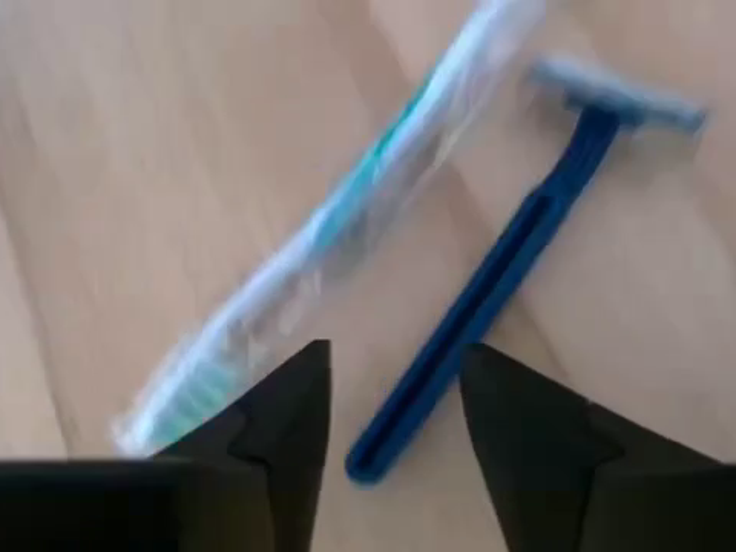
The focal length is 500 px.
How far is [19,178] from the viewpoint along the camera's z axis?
0.544 ft

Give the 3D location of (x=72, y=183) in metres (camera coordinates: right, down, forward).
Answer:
(-0.098, -0.031, 0.161)

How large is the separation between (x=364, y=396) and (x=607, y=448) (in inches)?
3.09

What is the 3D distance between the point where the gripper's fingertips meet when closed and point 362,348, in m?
0.03

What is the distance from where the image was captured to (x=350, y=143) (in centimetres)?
14.4

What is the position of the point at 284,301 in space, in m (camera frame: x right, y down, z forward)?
(-0.024, 0.007, 0.140)

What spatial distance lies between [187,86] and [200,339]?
82mm

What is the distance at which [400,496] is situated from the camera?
0.13 metres

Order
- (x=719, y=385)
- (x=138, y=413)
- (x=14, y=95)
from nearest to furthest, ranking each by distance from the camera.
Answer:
(x=719, y=385)
(x=138, y=413)
(x=14, y=95)

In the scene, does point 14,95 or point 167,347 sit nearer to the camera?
point 167,347

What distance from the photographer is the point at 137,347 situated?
0.15m

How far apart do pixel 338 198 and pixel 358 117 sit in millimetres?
25

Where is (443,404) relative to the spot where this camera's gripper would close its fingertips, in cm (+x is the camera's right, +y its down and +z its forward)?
(1.3, 1.3, 1.9)

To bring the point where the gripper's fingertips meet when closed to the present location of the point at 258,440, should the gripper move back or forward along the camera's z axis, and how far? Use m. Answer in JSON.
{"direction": "back", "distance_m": 0.046}

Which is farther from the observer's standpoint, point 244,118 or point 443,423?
point 244,118

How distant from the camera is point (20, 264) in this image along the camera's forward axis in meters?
0.16

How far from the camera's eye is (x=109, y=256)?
0.505ft

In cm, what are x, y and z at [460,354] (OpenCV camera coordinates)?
(2.3, 2.0, 12.6)

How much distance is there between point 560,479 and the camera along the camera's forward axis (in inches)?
2.56

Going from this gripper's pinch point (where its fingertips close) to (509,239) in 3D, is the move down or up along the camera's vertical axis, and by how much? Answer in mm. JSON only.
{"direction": "up", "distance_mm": 29}

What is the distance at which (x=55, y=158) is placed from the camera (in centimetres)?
16.4

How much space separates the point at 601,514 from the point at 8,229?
188 mm

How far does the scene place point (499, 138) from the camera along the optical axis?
0.14 meters

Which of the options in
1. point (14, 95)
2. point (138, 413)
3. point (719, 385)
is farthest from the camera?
point (14, 95)

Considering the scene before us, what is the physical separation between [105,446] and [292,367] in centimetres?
9.0

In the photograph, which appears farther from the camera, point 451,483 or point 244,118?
point 244,118

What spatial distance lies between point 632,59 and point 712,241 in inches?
2.06
